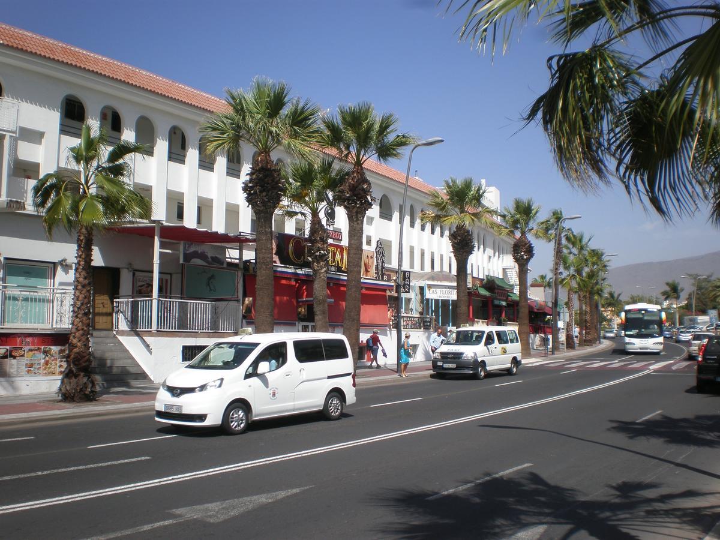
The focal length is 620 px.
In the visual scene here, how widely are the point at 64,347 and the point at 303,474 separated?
13.0m

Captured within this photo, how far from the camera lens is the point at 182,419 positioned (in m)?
11.3

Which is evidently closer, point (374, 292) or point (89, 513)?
point (89, 513)

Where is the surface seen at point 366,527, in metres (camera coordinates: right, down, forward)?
(0.06, 2.58, 6.19)

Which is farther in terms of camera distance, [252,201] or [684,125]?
[252,201]

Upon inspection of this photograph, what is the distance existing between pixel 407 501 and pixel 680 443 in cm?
656

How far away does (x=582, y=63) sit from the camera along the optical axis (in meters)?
4.77

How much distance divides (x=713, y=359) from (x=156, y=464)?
55.3 ft

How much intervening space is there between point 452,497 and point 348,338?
55.5ft

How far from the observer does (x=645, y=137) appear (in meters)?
5.06

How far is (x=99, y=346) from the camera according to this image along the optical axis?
2080 cm

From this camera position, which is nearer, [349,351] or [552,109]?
[552,109]

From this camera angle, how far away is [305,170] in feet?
79.6

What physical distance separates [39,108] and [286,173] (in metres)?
9.28

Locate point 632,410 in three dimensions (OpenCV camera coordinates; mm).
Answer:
(6878, 3541, 15625)

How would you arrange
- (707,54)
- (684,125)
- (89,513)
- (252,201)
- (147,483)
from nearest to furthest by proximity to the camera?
1. (707,54)
2. (684,125)
3. (89,513)
4. (147,483)
5. (252,201)

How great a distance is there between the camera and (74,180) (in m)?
16.1

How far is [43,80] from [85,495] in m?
18.5

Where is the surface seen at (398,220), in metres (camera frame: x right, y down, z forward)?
(2.53, -3.28, 40.97)

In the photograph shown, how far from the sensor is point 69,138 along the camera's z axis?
22.0 metres

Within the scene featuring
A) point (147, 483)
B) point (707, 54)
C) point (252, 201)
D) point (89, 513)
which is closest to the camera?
point (707, 54)

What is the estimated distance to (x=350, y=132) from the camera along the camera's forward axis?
24.0 metres

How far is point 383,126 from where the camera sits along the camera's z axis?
24.2m
